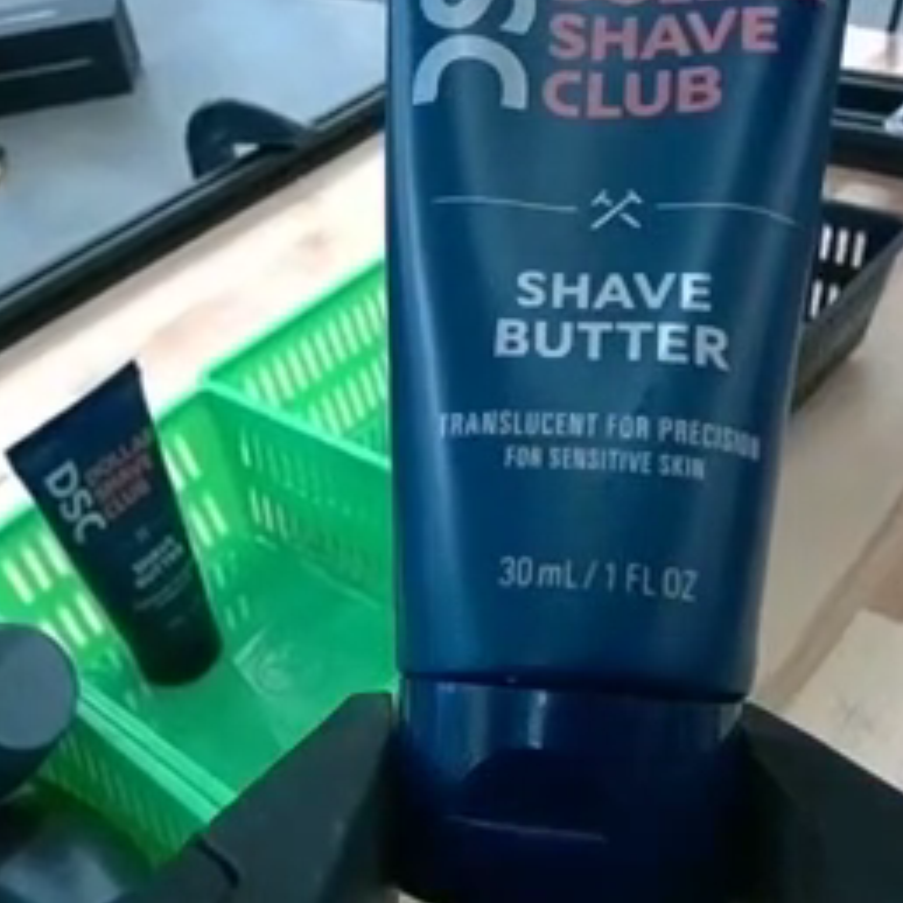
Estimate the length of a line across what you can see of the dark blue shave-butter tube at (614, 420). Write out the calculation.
True size ≈ 3.1 cm
Edges: (393, 420), (778, 420)
Apparent size = 778 - 393 = 385 px
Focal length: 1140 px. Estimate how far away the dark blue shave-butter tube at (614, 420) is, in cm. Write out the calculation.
Distance = focal length * true size / apparent size = 1140 * 3.1 / 385 = 9.2 cm
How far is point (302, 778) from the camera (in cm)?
8.6
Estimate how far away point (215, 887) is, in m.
0.07
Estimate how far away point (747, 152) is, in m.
0.09
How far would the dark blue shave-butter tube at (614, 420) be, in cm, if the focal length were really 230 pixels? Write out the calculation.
Distance = focal length * true size / apparent size = 230 * 3.1 / 385 = 1.9 cm
